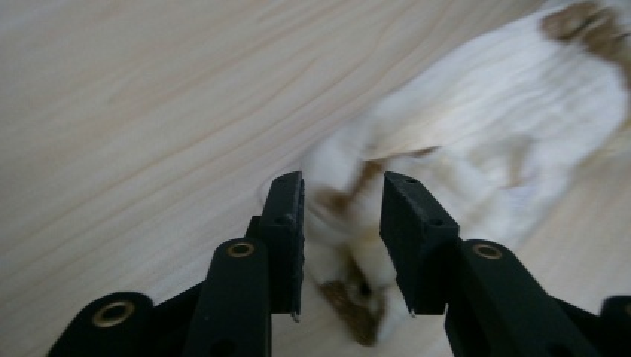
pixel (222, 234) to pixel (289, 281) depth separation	7.0 cm
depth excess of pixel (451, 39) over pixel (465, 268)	12.8 cm
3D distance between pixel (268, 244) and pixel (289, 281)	1.0 cm
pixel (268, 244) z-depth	7.5 cm
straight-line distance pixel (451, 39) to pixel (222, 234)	17.3 cm
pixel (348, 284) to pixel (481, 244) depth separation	6.0 cm
